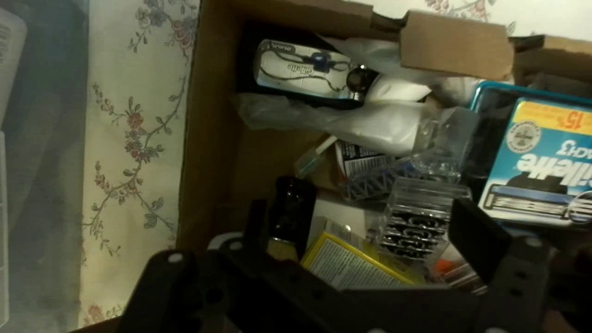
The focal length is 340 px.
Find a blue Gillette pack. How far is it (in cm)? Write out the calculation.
Pixel: (545, 161)
Edge pixels: (533, 225), (545, 99)
Apparent span = √((545 - 533)² + (225 - 99)²) = 127 px
Real span ≈ 8.5 cm
Distance = focal length · real span / apparent span = 340 · 8.5 / 127 = 22.8 cm
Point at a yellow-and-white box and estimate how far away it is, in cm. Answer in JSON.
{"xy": [355, 266], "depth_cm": 25.1}
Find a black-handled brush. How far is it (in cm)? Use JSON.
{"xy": [291, 208], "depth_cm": 27.7}
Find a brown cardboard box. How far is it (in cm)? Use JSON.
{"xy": [203, 138], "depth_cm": 23.1}
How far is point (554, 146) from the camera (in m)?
0.213
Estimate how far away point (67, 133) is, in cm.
29.7
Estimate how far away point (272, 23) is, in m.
0.259
